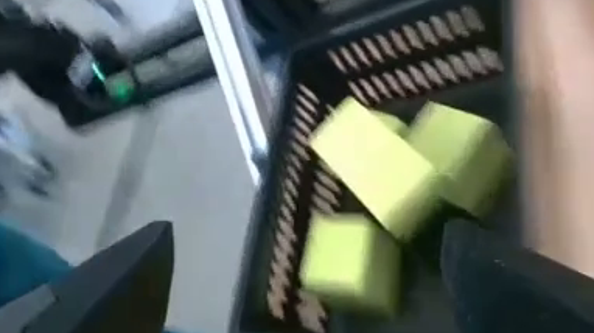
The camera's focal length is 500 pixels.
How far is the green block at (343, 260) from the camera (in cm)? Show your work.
Actual size: about 3.9 cm
Opposite edges: (303, 254), (398, 270)
Size in pixels = sqrt((398 - 303)^2 + (270 - 254)^2) = 96 px
Depth = focal length * actual size / size in pixels = 500 * 3.9 / 96 = 20.3 cm
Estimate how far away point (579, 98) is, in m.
0.20
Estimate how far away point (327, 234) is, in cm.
20.9
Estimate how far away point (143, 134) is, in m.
2.14
